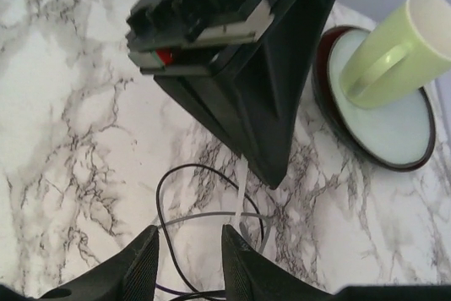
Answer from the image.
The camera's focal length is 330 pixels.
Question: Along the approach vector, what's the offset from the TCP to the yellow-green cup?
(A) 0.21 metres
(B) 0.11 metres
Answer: A

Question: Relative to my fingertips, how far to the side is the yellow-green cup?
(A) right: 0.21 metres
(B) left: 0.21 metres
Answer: A

